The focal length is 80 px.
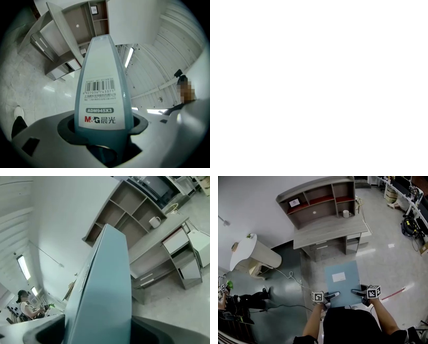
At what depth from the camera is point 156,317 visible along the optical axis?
2.473 feet

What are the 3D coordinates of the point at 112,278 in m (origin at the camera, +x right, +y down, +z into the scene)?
(0.010, 0.026, 0.106)

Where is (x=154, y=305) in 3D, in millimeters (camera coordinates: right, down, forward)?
(744, 612, 911)

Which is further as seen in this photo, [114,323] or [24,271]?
[24,271]

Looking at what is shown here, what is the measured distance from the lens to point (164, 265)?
916 millimetres

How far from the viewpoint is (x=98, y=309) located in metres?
0.075

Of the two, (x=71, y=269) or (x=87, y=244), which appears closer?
(x=87, y=244)

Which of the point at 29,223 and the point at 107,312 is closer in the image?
the point at 107,312

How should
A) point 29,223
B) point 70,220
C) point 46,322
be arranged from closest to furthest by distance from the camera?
point 46,322, point 70,220, point 29,223

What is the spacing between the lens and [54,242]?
1.553 metres

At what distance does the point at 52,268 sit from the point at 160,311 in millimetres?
2780

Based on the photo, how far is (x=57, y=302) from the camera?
393.2 cm

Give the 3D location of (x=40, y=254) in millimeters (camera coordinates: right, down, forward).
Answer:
(-1937, -272, 1940)

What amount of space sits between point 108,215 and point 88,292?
113.4cm

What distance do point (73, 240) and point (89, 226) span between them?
1.407ft

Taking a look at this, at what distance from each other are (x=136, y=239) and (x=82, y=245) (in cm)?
89.0

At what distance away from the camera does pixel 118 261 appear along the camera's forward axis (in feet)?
0.429

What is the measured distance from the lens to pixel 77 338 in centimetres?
4.5

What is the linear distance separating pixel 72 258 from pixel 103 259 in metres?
1.678

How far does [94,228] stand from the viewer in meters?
1.128

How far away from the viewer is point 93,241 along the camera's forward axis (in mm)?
1276

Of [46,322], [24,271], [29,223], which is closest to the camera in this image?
[46,322]

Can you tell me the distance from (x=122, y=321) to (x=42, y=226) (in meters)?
2.095
